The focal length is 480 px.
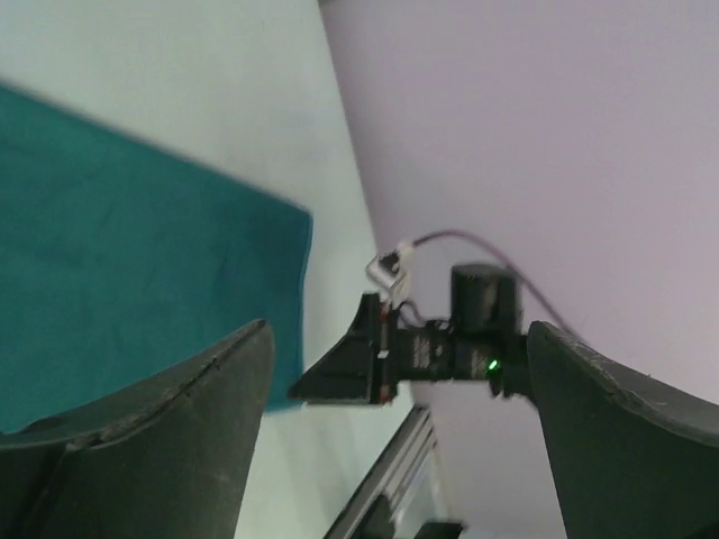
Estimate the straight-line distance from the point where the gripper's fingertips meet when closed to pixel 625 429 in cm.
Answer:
7.8

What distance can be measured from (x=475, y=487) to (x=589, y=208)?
563 mm

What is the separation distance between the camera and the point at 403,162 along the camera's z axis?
0.786m

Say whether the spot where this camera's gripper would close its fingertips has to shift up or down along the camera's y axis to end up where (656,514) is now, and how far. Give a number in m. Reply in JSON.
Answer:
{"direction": "down", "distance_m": 0.019}

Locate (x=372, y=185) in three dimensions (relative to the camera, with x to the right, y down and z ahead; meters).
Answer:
(0.024, -0.142, 0.820)

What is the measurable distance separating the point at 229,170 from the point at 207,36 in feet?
0.459

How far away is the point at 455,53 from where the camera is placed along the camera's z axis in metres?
0.705

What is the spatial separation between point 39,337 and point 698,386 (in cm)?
79.2

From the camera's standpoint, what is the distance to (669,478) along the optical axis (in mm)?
65

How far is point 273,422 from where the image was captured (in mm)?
533

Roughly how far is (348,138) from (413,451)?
0.531 metres

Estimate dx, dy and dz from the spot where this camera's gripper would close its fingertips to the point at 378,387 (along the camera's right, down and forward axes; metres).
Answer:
(0.006, 0.096, 0.318)

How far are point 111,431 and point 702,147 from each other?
73.6cm

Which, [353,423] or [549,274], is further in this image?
[549,274]

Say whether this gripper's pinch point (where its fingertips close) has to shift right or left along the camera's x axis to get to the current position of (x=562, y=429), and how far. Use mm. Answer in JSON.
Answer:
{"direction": "right", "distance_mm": 36}

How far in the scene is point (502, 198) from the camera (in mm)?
729

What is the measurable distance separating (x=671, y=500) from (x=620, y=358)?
741 millimetres

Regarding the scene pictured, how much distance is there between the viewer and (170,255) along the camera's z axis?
44.3 cm

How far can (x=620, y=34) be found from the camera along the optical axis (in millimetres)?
603

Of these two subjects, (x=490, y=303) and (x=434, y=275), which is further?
(x=434, y=275)

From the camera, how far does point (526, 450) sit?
32.67 inches

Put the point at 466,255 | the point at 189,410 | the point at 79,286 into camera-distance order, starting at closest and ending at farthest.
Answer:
the point at 189,410 < the point at 79,286 < the point at 466,255

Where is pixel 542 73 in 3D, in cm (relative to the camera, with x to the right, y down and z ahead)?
(25.8, -27.7, 65.8)

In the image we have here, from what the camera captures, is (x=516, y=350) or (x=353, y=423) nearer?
(x=516, y=350)

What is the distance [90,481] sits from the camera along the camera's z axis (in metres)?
0.065

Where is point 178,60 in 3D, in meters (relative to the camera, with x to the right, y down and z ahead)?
(-0.173, -0.201, 0.480)

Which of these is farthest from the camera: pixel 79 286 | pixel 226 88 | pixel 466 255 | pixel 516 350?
pixel 466 255
